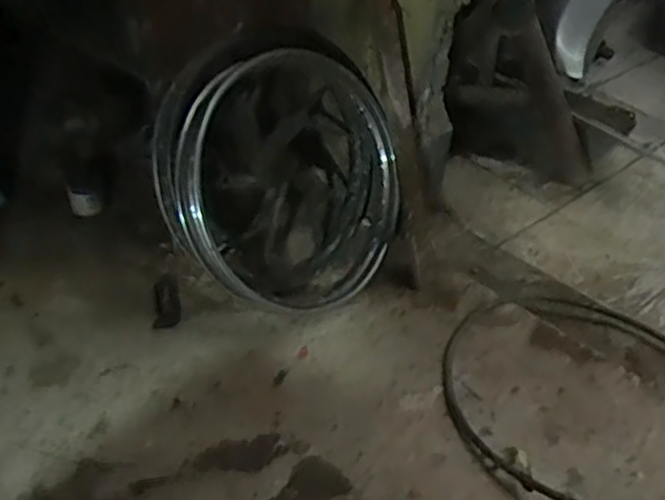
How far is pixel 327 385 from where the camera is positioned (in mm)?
1115

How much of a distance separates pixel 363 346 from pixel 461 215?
1.455 feet

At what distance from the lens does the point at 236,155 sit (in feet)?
3.908

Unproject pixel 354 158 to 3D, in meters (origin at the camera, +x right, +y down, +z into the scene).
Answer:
(0.041, -0.170, 1.309)

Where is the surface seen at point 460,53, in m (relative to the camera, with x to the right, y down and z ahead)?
(0.273, -0.417, 1.492)

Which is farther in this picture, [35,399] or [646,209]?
[646,209]

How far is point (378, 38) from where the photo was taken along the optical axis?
1033 mm

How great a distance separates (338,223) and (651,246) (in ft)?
2.226

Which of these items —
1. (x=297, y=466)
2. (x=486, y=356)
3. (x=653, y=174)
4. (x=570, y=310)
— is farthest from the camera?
(x=653, y=174)

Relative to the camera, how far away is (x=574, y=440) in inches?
41.50

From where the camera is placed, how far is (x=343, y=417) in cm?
107.1

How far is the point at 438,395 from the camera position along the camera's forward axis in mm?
1117

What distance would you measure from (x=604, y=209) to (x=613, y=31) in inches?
33.07

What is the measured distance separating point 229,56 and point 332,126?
0.829 ft

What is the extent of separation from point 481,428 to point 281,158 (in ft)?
1.872

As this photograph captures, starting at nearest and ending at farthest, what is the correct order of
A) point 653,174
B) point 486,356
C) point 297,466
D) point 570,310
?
point 297,466
point 486,356
point 570,310
point 653,174

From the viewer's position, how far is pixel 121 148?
1594 millimetres

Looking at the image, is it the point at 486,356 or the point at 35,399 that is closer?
the point at 35,399

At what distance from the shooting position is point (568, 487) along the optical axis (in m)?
0.994

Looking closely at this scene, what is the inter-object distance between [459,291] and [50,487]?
73.2 cm

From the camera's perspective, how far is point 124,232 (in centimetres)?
138.1

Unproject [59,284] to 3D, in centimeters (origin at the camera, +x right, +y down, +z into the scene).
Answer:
(-48.3, 6.2, 124.2)

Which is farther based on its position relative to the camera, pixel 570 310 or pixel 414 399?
pixel 570 310
